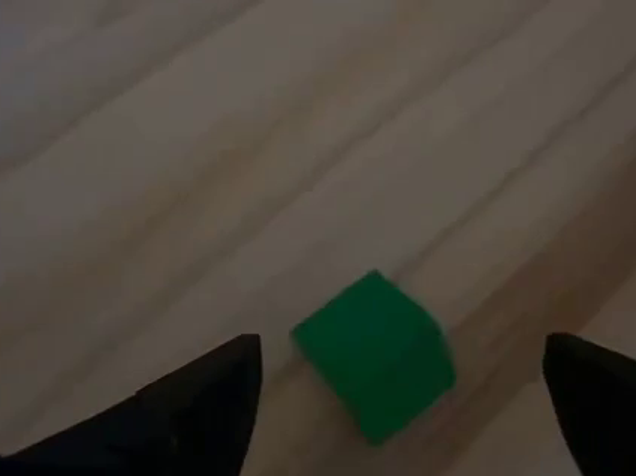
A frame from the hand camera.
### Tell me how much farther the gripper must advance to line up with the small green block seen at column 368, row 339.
Around 2cm to go.

